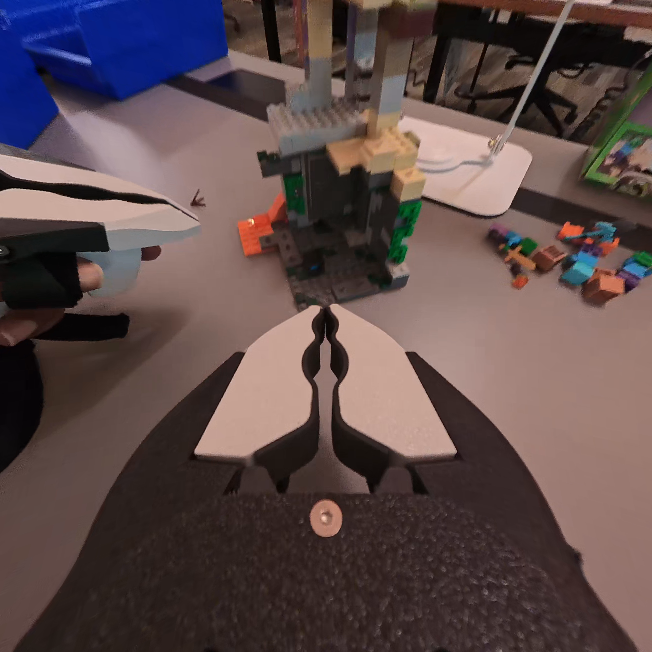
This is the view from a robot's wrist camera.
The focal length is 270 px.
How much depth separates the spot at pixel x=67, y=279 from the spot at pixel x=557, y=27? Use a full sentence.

Relative to the spot at pixel x=67, y=279, the spot at pixel x=557, y=27 is further back by 8.8 centimetres.

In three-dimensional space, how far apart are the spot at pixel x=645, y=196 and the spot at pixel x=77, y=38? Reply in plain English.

Straight-line distance, the spot at pixel x=645, y=196 to the spot at pixel x=77, y=38: 91.4 centimetres.

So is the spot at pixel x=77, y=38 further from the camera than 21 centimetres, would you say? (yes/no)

yes

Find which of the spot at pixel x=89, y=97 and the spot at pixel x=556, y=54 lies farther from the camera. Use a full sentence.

Of the spot at pixel x=89, y=97 and the spot at pixel x=556, y=54, the one with the larger depth is the spot at pixel x=556, y=54.

